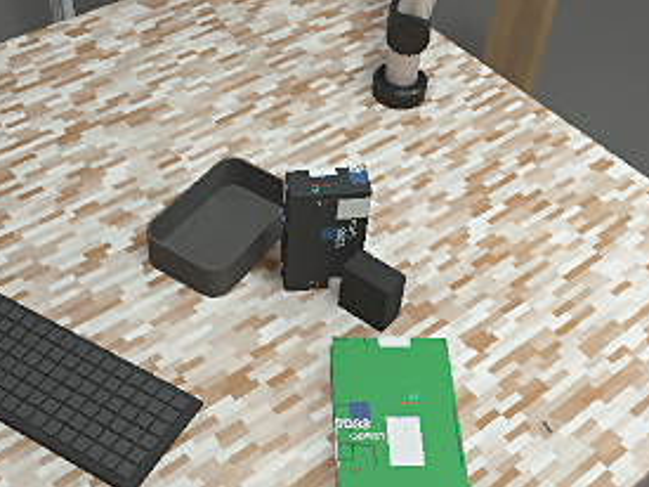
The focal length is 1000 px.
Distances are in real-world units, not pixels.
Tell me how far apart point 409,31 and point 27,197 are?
567mm

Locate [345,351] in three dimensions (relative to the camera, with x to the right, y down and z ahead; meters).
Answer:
(0.024, 0.122, 1.146)

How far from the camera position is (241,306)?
1.208 m

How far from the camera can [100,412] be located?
107.3cm

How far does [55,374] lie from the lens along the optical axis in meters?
1.102

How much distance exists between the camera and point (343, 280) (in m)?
1.181

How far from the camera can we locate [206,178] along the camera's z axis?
129.3 cm

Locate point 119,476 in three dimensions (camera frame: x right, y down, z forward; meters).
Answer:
(-0.210, 0.236, 1.026)

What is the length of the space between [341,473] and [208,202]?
44.1 cm

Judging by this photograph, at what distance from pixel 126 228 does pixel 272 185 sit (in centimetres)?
19.6

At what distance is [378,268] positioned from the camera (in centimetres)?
116.7

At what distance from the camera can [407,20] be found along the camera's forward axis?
137.6 centimetres

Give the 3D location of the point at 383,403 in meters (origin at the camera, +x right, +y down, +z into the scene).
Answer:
(0.064, 0.174, 1.101)

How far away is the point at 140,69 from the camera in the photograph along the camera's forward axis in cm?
151.0

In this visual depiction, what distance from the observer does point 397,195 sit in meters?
1.361
